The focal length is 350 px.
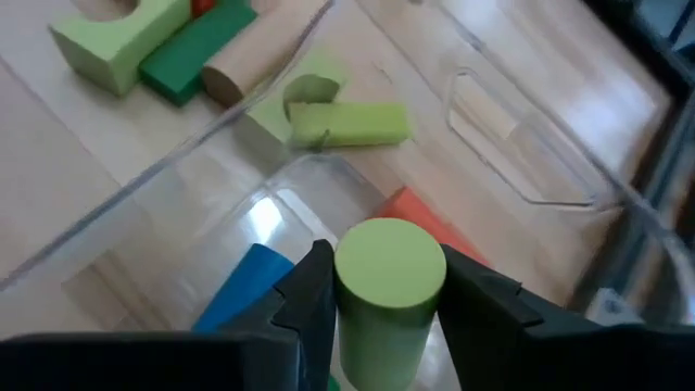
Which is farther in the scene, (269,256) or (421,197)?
(421,197)

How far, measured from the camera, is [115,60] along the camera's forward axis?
161 mm

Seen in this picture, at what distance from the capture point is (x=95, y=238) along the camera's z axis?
0.16 meters

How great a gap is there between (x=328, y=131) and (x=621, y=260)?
0.23 metres

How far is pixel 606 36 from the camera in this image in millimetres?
365

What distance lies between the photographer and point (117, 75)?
169mm

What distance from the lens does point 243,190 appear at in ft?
0.63

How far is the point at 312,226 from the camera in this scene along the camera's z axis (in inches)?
7.80

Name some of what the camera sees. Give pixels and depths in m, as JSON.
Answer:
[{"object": "blue block", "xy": [241, 285], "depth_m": 0.151}, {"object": "red-orange block", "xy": [418, 212], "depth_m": 0.186}, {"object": "light green cylinder", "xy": [388, 292], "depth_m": 0.085}]

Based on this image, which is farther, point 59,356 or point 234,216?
point 234,216

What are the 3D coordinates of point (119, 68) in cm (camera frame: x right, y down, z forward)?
(-11.2, -6.1, 16.7)

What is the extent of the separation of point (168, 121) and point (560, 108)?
0.30 metres

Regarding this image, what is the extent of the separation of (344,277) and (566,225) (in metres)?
0.24

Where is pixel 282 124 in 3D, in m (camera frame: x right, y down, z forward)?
(-0.036, -0.036, 0.178)

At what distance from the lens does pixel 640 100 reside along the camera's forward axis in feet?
1.15

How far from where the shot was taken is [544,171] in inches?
10.82

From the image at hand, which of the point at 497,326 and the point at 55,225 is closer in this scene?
the point at 497,326

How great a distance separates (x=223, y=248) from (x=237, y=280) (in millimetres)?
32
